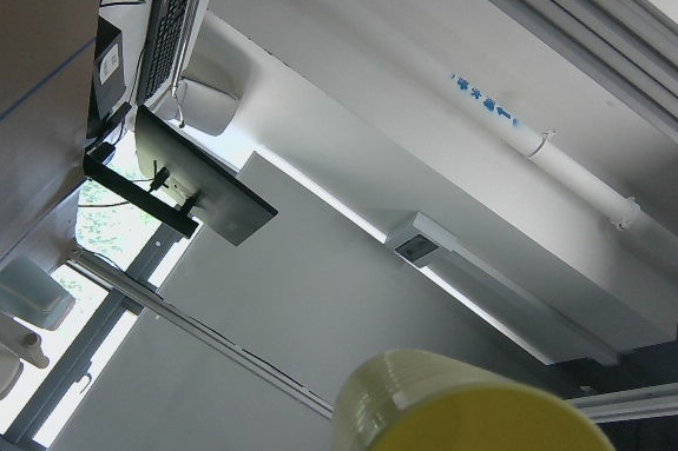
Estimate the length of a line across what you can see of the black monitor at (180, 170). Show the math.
True size: about 31.2 cm
Edges: (134, 134), (256, 229)
Size in pixels = sqrt((256 - 134)^2 + (229 - 134)^2) = 155 px
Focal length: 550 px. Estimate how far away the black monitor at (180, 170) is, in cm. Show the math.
Depth = focal length * true size / size in pixels = 550 * 31.2 / 155 = 110.7 cm
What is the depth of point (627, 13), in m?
0.397
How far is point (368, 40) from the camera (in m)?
2.466
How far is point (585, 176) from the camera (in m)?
2.524
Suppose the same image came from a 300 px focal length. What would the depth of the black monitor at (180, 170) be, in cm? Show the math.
Depth = focal length * true size / size in pixels = 300 * 31.2 / 155 = 60.4 cm
